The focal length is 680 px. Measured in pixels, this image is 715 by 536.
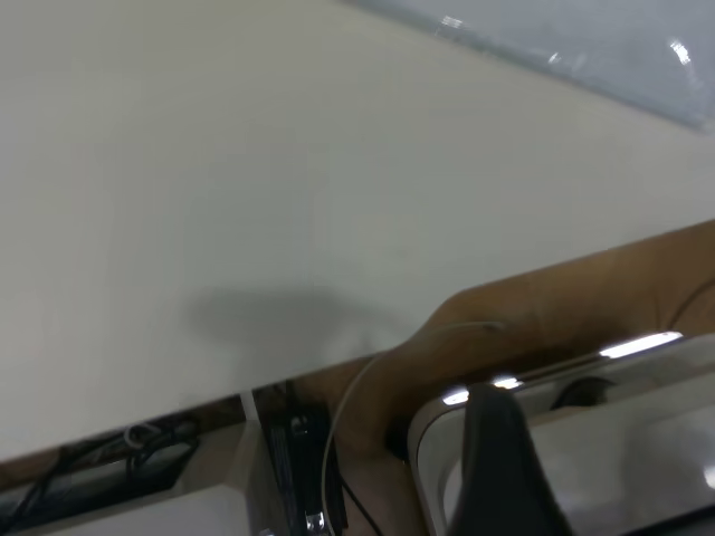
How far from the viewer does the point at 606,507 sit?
2.512ft

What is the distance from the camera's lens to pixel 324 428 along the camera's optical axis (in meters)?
1.278

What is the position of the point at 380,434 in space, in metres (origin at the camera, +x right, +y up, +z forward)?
(0.031, -0.319, 1.372)

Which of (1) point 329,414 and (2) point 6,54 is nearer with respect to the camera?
(2) point 6,54

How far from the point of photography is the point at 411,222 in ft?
1.559

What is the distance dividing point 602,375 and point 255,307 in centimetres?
72.9

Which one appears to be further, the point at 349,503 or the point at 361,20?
the point at 349,503

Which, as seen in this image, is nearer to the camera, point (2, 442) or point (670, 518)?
point (2, 442)

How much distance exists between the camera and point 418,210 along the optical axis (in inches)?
18.73

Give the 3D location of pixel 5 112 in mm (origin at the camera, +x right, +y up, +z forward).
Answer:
(-232, 106, 445)

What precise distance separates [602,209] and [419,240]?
0.441 ft

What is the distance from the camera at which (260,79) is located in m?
0.463

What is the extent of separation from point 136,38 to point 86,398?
0.238 m

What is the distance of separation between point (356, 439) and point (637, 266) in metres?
0.685

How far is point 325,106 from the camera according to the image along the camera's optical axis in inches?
18.42

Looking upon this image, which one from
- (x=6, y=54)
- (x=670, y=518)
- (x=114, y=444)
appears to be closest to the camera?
(x=6, y=54)

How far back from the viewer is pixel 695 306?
1.458 meters

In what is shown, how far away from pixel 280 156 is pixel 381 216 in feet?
0.261

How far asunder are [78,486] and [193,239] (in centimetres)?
81.3

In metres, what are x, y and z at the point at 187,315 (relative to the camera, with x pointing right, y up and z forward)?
(-0.119, -0.026, 0.458)

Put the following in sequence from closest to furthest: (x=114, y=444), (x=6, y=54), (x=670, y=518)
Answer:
(x=6, y=54) < (x=670, y=518) < (x=114, y=444)

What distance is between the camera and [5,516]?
1059 mm

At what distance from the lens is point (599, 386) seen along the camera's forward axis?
99.1 cm
